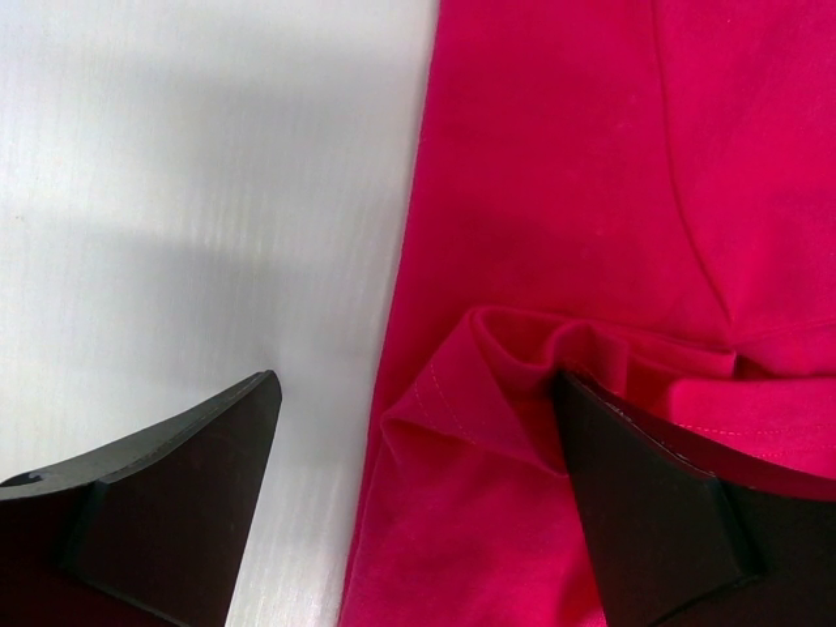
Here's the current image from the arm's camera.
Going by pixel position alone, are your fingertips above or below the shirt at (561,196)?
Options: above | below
below
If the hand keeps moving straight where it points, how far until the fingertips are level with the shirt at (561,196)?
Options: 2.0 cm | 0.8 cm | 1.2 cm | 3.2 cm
3.2 cm
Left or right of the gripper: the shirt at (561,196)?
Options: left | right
right
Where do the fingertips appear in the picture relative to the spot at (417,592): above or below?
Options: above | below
above
